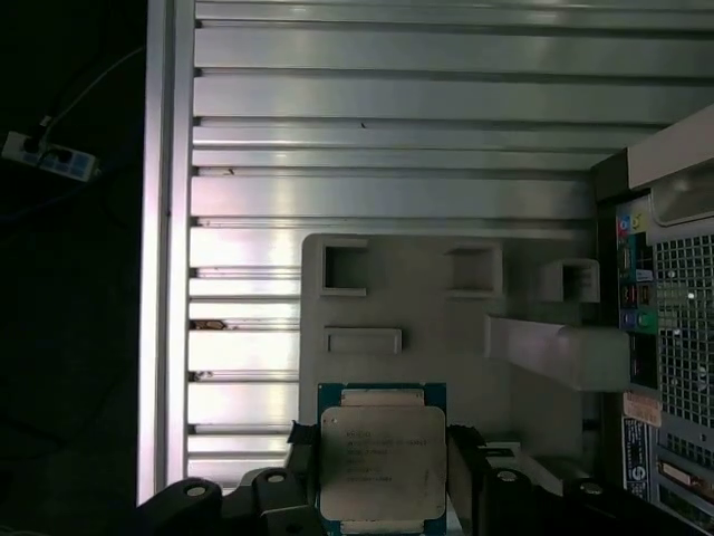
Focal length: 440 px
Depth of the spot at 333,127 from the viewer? 34.9cm.
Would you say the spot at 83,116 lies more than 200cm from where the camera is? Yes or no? No.
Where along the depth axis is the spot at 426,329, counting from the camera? 33.6cm.
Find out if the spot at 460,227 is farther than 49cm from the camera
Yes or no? No.
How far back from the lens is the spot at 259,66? 34.8cm.
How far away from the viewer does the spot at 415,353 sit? 33.5cm.
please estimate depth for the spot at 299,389 33.2cm.
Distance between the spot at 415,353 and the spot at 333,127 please 18.7cm.
